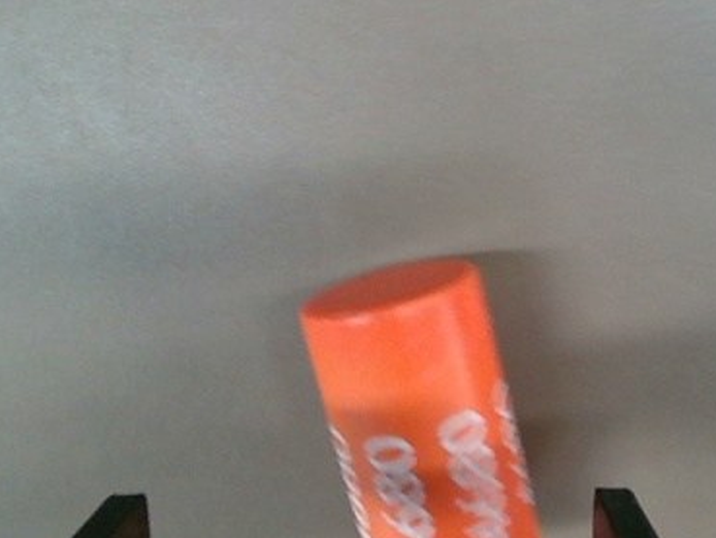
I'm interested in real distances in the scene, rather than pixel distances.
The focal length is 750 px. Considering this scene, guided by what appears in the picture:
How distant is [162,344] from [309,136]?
0.079 meters

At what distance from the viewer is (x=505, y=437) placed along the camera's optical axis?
7.44 inches

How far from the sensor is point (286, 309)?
0.730ft

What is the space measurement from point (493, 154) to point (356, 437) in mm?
81

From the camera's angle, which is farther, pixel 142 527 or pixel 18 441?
pixel 18 441

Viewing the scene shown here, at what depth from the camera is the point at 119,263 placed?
0.231 m

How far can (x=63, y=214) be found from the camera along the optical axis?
23.1 centimetres

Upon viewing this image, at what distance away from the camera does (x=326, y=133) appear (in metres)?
0.207

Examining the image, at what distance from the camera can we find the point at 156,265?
22.8 cm

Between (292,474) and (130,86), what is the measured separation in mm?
124

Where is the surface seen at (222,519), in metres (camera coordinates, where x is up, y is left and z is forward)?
(-0.078, 0.042, 0.244)

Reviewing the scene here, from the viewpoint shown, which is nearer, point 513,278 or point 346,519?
point 513,278

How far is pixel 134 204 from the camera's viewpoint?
225 millimetres

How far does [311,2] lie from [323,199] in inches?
2.09

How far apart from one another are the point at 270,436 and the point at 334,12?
0.125 meters

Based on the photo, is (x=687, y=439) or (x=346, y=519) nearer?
(x=687, y=439)

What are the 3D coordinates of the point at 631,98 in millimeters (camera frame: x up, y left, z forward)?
(44, -70, 186)

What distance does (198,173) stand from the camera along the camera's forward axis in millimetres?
218

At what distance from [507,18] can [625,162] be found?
0.159ft

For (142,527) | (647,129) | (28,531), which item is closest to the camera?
(142,527)

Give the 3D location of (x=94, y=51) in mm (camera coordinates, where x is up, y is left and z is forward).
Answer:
(62, 75, 217)

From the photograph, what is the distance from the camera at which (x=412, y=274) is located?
0.648 ft

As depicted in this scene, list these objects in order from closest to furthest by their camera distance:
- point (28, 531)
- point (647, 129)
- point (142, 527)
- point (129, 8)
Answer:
point (142, 527)
point (647, 129)
point (129, 8)
point (28, 531)
